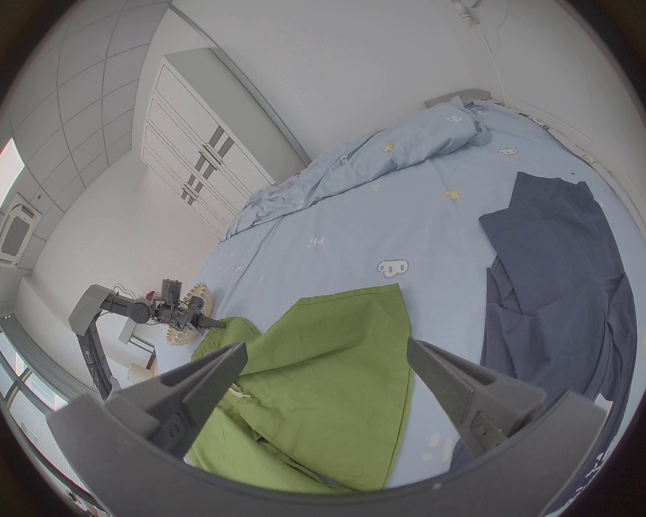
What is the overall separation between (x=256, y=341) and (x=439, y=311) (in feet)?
0.862

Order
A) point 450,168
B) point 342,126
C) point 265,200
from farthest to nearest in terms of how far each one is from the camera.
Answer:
point 342,126 > point 265,200 > point 450,168

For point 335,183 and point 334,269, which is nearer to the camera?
point 334,269

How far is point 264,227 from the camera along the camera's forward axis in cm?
80.2

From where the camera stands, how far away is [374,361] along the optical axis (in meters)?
0.193

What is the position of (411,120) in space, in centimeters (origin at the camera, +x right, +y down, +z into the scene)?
(31.1, -48.2, 46.6)

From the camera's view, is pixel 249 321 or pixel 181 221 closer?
pixel 249 321

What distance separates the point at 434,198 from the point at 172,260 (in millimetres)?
2885

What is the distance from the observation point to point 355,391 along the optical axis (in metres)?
0.180

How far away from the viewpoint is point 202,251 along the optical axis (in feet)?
7.405

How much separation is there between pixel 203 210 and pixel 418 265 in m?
2.491

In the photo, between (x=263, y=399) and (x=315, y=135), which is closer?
(x=263, y=399)

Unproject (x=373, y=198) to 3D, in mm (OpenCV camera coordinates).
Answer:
(135, -159, 435)

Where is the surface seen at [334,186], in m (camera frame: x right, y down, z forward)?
(0.043, -0.248, 0.572)

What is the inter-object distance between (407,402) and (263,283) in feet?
1.402

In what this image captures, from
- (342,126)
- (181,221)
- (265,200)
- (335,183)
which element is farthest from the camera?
(181,221)

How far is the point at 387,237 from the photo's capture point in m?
0.321

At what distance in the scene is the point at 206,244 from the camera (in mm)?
2285

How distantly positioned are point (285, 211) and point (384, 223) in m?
0.497

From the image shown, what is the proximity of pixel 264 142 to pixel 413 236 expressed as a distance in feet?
4.859

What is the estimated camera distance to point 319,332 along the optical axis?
0.747ft

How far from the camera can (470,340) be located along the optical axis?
147 millimetres

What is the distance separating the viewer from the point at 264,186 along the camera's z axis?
4.555 ft
